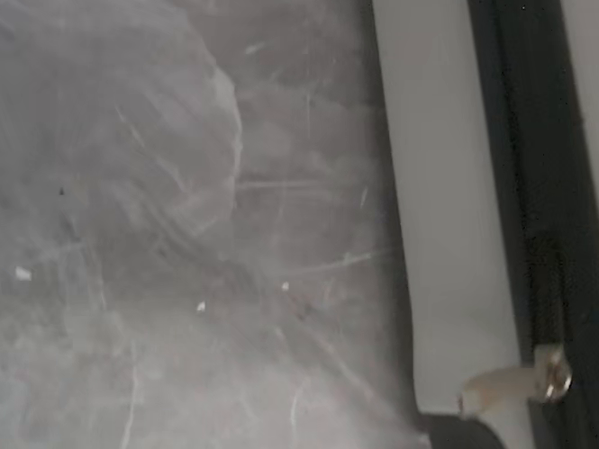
Depth of pixel (311, 213) from the viewer? (in cm) No need to be exact.
Answer: 29 cm
Which lies at a shorter distance from the camera: pixel (280, 344) or pixel (70, 439)?
Answer: pixel (70, 439)
What is the depth value of pixel (201, 187)? (in cm) No need to be exact.
Answer: 27 cm
What depth does the camera see pixel (447, 190) at? (in cm) No need to be exact.
Answer: 24 cm
Tell which is farther away: pixel (572, 418) or pixel (53, 103).
Answer: pixel (53, 103)
